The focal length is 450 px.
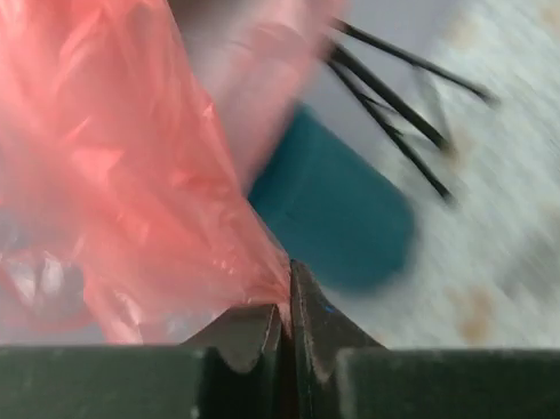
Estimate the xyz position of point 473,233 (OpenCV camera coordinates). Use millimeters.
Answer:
(271, 34, 616)

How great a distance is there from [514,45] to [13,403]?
2.751ft

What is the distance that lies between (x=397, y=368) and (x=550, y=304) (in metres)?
0.558

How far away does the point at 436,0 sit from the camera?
88.9 centimetres

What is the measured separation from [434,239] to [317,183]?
22.1cm

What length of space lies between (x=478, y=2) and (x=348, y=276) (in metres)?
0.585

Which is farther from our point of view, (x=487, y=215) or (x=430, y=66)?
(x=430, y=66)

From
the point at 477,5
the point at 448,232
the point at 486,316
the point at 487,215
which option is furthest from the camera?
the point at 477,5

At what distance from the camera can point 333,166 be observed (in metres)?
0.597

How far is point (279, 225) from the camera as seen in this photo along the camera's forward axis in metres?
0.564

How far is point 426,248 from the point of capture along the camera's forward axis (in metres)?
0.669

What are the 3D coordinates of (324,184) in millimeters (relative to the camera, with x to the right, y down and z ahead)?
(57, -32, 581)

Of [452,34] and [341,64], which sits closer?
[341,64]

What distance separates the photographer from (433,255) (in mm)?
654

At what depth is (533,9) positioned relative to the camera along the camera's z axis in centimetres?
71.6

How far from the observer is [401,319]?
0.648m

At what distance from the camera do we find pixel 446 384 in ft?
0.103

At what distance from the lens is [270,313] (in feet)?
0.331

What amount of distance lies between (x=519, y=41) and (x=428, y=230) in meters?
0.342

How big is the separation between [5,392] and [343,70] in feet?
2.090

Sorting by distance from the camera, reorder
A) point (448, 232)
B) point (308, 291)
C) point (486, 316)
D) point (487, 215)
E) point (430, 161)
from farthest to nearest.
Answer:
point (430, 161)
point (448, 232)
point (487, 215)
point (486, 316)
point (308, 291)

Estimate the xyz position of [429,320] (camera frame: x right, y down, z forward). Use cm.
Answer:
(20.6, 15.3, 61.0)
